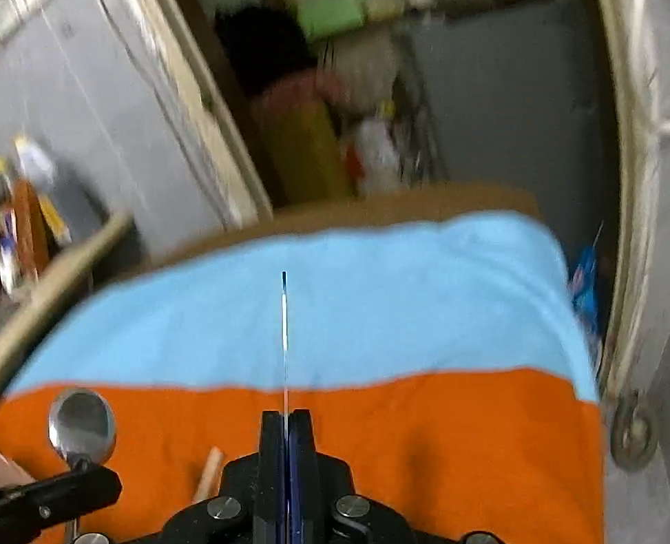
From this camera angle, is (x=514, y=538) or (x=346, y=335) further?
(x=346, y=335)

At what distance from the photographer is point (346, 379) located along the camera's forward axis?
9.92 inches

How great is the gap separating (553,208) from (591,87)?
35.0 cm

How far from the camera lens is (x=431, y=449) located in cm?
19.8

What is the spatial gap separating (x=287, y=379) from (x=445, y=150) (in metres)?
0.85

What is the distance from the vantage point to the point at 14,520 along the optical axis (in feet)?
0.32

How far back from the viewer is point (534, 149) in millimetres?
940

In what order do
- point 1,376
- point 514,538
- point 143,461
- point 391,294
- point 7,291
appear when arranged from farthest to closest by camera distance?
point 7,291 > point 1,376 > point 391,294 > point 143,461 > point 514,538

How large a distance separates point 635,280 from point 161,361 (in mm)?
841

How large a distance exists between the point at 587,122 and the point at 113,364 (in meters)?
1.10

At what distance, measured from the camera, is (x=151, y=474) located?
0.23m

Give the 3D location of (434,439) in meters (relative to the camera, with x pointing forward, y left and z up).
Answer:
(0.202, -0.053, -0.084)

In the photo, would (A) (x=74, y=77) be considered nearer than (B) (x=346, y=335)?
No

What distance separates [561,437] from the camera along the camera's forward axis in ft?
0.62

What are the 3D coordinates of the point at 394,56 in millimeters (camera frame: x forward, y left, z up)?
(1683, -287, 945)

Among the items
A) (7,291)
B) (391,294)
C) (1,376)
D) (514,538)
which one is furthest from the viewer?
(7,291)

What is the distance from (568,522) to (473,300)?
0.15 metres

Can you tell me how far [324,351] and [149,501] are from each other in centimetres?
14.7

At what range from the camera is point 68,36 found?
0.54 m

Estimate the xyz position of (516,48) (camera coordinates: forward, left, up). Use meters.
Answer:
(0.803, -0.424, 0.509)

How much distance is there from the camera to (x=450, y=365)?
236mm

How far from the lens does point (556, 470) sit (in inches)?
6.72

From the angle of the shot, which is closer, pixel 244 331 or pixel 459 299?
pixel 459 299
